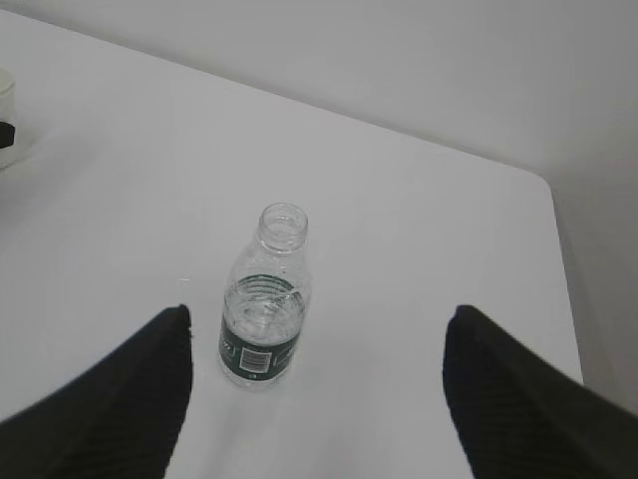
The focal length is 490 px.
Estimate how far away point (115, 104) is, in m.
0.60
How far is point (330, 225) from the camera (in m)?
0.54
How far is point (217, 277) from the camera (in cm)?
45.9
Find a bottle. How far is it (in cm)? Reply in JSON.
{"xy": [264, 300], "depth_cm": 31.6}
